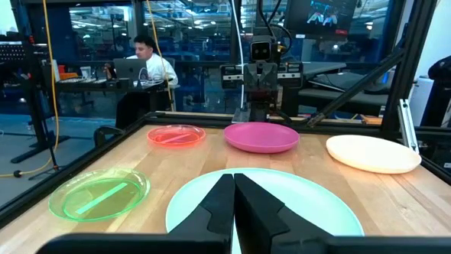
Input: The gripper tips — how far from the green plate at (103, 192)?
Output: 14.4 inches
